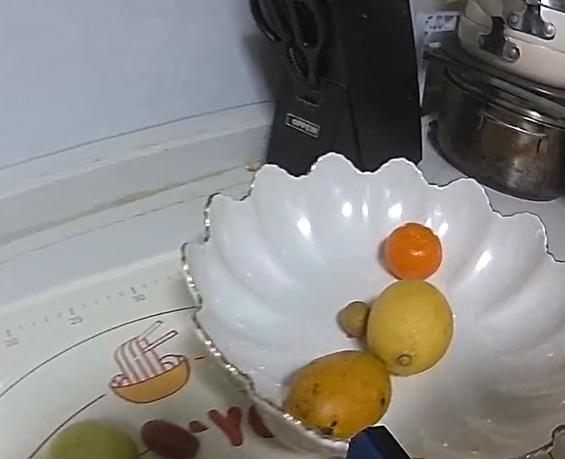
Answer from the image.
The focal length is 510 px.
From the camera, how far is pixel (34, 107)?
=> Looks like 38.5 cm.
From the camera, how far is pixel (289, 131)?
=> Looks like 49.8 cm.
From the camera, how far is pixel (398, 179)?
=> Looks like 42.3 cm.
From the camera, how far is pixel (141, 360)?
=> Looks like 31.2 cm.
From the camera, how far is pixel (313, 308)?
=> Looks like 36.4 cm.
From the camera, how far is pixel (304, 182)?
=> Looks like 40.9 cm.
